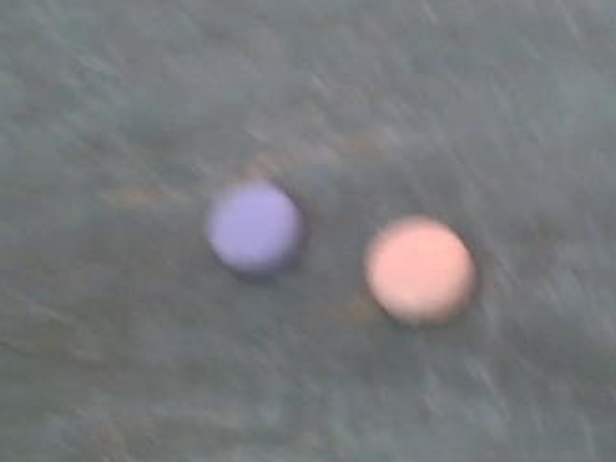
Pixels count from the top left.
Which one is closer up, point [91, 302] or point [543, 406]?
Point [543, 406]
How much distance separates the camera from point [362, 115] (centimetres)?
43 cm
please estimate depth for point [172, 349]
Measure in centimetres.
39 cm
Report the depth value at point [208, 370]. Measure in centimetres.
37 cm
